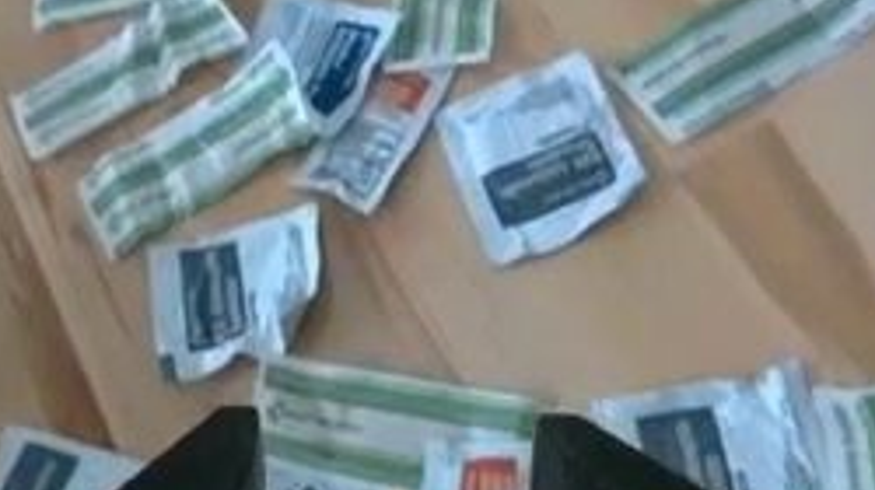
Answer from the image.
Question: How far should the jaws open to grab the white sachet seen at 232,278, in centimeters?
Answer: about 5.4 centimeters

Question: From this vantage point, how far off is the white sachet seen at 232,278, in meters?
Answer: about 0.347 meters

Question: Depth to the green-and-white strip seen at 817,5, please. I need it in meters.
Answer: about 0.333 meters

